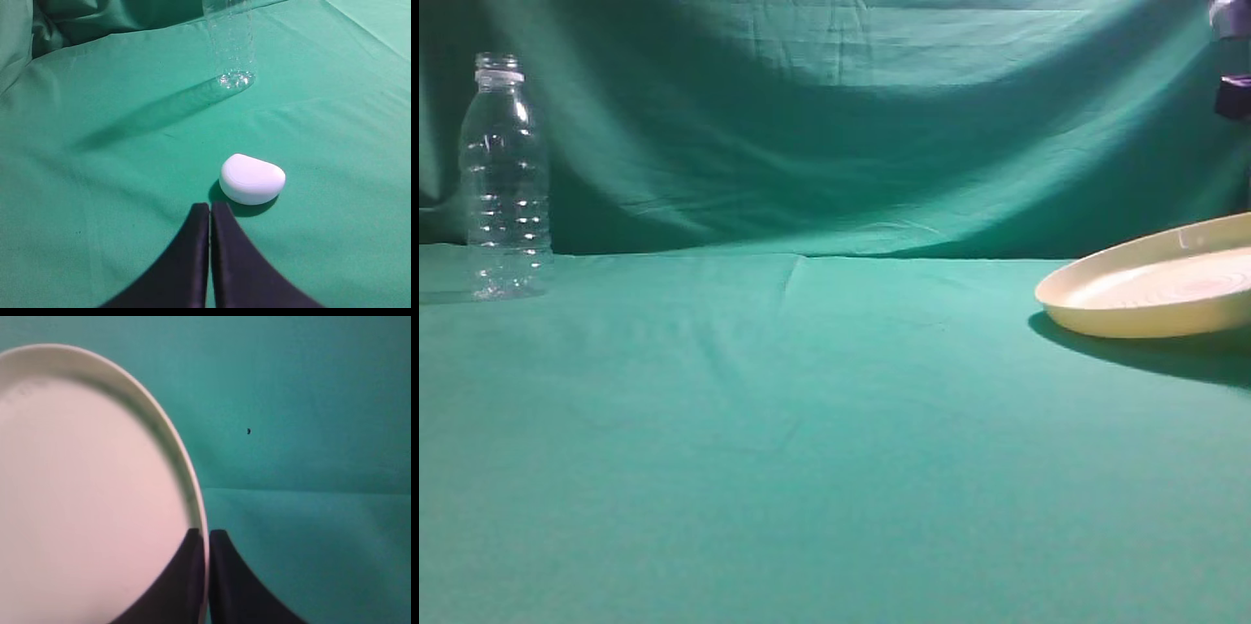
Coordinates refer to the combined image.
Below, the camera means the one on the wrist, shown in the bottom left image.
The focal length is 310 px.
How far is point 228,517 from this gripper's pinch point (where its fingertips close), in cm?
14.0

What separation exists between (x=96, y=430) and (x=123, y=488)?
0.027m

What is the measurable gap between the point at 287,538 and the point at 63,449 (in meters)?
0.195

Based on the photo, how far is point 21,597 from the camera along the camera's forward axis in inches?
5.28

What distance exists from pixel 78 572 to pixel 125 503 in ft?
0.114

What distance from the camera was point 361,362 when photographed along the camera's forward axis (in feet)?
0.874

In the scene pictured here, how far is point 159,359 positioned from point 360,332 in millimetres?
168

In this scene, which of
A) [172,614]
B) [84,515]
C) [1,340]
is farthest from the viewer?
[1,340]

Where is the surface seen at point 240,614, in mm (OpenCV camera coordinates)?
(7, 31, 64)

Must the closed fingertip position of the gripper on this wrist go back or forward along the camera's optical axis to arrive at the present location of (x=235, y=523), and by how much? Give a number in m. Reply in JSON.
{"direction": "forward", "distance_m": 0.137}

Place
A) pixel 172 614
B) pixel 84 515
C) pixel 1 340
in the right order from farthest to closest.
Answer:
1. pixel 1 340
2. pixel 84 515
3. pixel 172 614

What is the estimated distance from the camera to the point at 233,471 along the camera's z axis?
0.264m

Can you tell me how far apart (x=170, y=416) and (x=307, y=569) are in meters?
0.171

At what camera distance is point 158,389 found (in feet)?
0.832

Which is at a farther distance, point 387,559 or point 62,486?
point 387,559

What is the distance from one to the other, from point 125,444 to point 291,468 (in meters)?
0.172

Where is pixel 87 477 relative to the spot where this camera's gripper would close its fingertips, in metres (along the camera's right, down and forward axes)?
(-0.049, -0.017, 0.012)

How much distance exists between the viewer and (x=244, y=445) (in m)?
0.263

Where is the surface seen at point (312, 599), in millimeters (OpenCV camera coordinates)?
(87, 117, 263)

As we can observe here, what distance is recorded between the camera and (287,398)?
263mm

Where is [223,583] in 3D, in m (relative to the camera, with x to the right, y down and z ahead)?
(0.004, 0.031, 0.077)

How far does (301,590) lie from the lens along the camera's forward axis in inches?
10.34

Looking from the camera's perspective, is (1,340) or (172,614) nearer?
(172,614)

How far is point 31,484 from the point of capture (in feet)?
0.444

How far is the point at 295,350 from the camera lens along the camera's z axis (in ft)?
0.858

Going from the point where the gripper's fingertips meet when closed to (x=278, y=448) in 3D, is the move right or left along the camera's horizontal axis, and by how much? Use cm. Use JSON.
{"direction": "right", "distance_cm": 6.1}

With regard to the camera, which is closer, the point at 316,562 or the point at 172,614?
the point at 172,614
